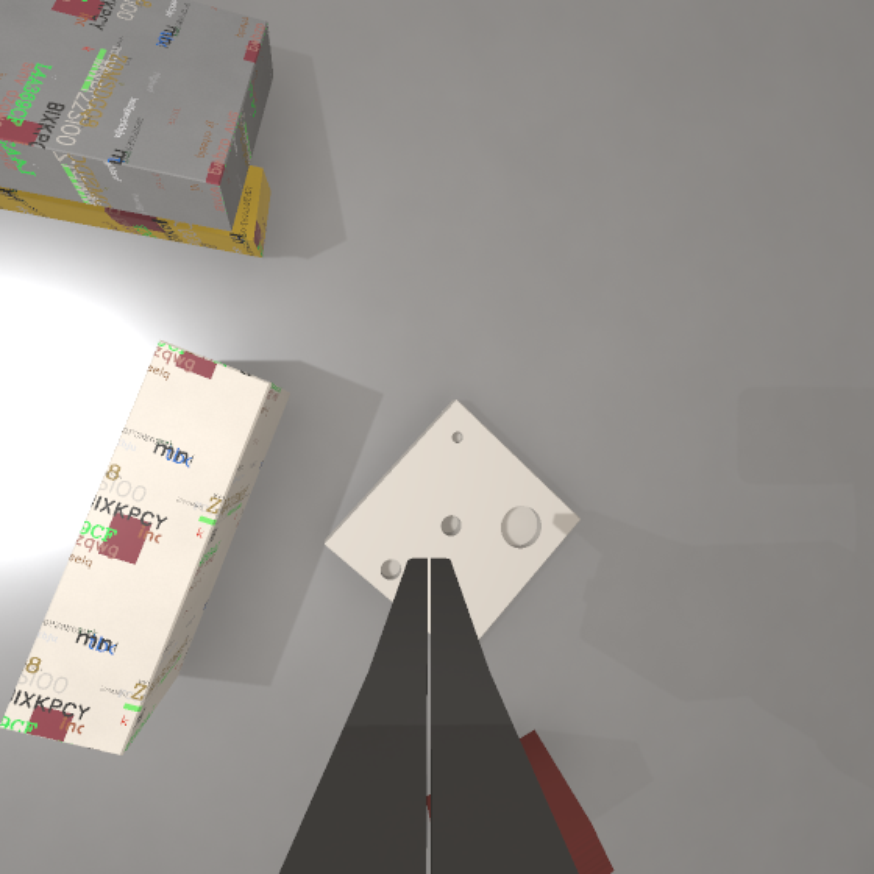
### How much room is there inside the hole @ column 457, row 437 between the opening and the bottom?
Around 0.4 cm.

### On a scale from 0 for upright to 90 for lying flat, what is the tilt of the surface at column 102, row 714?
Around 90 degrees.

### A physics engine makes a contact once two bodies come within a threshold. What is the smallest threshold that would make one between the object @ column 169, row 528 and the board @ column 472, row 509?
Around 4.2 cm.

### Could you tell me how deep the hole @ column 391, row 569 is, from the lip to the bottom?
Around 0.6 cm.

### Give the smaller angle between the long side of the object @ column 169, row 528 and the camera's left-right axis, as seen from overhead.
Around 69 degrees.

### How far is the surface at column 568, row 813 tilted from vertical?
Around 0 degrees.

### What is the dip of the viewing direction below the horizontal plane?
Around 80 degrees.

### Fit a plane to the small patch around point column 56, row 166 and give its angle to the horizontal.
Around 69 degrees.

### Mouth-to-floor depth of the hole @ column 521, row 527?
Around 0.6 cm.

